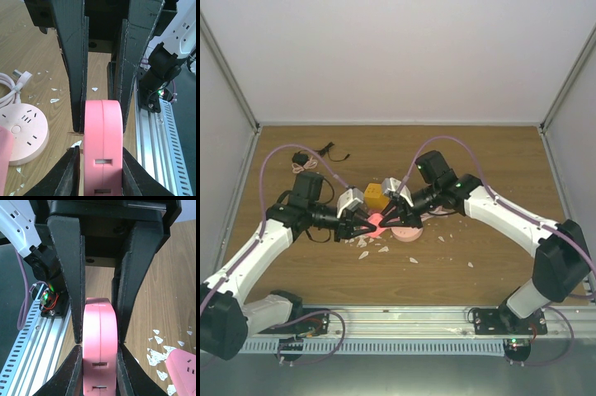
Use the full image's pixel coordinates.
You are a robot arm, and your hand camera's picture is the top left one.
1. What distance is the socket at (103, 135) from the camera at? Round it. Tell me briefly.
The depth of the socket at (103, 135) is 0.07 m.
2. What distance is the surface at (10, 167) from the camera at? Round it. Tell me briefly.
The depth of the surface at (10, 167) is 0.25 m.
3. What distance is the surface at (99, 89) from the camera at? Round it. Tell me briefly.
The depth of the surface at (99, 89) is 0.45 m.
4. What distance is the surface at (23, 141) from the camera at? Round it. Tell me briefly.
The depth of the surface at (23, 141) is 0.25 m.
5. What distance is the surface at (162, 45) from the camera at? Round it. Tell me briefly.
The depth of the surface at (162, 45) is 0.42 m.
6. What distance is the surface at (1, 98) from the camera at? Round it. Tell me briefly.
The depth of the surface at (1, 98) is 0.29 m.
